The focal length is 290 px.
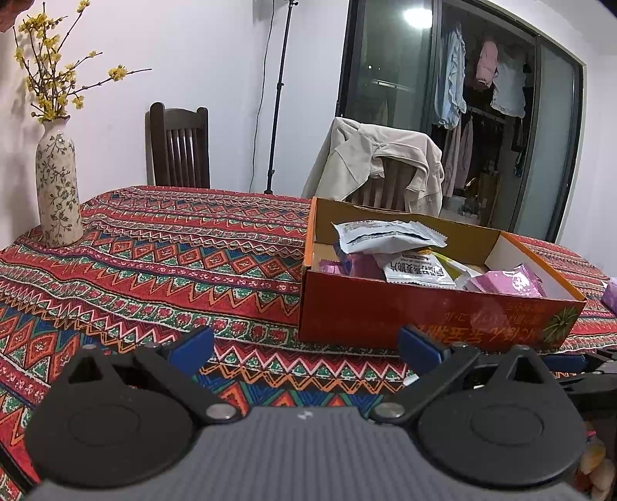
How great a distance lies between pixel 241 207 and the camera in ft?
1.84

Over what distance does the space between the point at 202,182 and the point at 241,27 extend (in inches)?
36.99

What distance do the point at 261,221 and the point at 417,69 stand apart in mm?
1983

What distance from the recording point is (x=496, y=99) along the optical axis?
2167 millimetres

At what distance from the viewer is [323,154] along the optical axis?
1.16 meters

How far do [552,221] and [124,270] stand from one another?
312.7 centimetres

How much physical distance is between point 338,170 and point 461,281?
915 mm

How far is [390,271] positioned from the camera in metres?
0.21

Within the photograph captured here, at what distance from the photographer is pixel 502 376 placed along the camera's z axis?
0.220ft

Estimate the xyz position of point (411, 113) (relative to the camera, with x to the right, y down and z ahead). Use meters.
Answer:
(0.769, -1.054, 1.836)

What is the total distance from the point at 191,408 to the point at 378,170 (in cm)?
119.9

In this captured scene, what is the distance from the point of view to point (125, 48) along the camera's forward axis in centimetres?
46.4

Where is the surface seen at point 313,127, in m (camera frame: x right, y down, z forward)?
(0.046, -0.838, 1.732)

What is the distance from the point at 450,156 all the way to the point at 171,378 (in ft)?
11.07

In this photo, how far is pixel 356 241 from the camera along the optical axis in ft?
0.72

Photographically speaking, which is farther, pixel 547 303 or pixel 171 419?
pixel 547 303

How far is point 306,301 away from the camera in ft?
0.71

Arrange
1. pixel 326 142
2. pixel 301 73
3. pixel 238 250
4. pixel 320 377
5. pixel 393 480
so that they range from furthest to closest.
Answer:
pixel 301 73 > pixel 326 142 > pixel 238 250 > pixel 320 377 > pixel 393 480

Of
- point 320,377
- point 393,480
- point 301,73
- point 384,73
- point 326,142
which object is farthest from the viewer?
point 384,73

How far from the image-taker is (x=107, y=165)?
54.9 cm

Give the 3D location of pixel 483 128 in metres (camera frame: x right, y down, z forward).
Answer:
(2.231, -1.632, 2.878)

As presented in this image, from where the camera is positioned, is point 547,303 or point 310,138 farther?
point 310,138

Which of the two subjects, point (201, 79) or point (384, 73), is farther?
point (384, 73)
